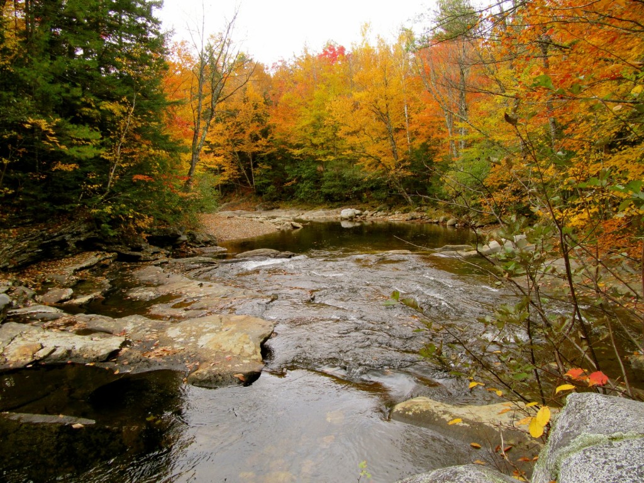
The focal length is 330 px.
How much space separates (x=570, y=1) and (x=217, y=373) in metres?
6.26

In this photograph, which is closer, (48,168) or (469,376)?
(469,376)

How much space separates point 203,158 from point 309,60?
20.4 m

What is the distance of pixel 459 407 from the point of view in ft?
11.4

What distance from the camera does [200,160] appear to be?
20203 mm

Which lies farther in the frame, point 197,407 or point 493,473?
point 197,407

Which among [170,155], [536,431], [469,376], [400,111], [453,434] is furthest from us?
[400,111]

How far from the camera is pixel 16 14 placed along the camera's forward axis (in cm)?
990

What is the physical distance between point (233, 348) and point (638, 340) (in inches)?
220

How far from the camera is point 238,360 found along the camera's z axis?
4.55 meters

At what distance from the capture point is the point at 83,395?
3.82m

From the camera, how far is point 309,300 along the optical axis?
7.28 metres

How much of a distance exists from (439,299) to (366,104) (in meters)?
19.4

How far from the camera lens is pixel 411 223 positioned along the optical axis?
21.1m

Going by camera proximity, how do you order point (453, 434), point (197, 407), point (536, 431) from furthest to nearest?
1. point (197, 407)
2. point (453, 434)
3. point (536, 431)

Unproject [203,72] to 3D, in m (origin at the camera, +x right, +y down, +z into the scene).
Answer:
(-5.87, -8.39, 16.53)

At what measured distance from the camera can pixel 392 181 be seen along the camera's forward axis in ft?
78.9

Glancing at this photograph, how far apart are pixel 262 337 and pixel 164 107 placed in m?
11.1

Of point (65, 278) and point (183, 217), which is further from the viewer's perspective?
point (183, 217)

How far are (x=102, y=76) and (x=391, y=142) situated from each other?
59.5 ft

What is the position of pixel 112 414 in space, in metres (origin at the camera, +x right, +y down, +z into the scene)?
(-2.21, 1.83, 3.53)

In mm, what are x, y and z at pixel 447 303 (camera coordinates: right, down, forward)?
(2512, 1240, 6688)

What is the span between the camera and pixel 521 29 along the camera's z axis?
17.5 feet
